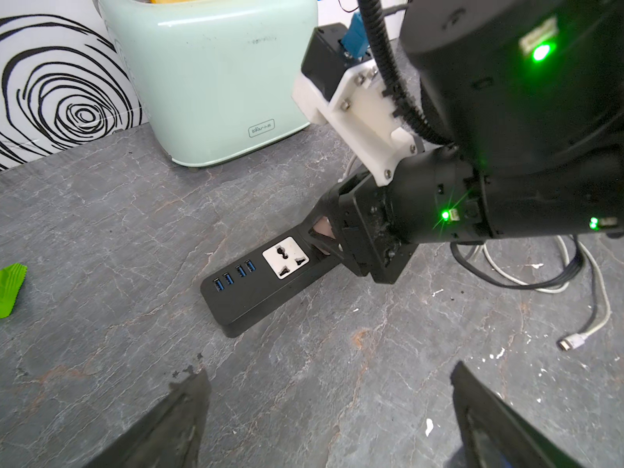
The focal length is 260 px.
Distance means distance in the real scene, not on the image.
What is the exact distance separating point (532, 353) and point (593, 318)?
9.2cm

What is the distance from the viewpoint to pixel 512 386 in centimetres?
22.1

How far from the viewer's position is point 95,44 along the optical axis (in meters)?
0.369

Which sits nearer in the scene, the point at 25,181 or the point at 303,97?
the point at 303,97

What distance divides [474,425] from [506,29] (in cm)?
10.6

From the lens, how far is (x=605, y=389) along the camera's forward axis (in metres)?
0.220

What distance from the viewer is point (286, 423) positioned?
0.206 meters

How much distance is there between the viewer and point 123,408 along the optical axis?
21.1 cm

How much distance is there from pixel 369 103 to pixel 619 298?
35.7 centimetres

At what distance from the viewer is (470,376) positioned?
82mm

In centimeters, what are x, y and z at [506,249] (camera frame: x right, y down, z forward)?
(23.7, 1.8, 30.4)

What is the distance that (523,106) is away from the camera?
7.4 centimetres

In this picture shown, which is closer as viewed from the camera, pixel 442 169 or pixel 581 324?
pixel 442 169

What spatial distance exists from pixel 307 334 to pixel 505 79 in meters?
0.224

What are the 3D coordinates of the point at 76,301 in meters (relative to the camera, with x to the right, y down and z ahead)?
(-0.220, 0.059, 0.259)

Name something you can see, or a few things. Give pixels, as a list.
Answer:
- white cable [574,342]

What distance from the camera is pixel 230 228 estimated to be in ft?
1.022

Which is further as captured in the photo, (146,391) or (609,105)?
(146,391)
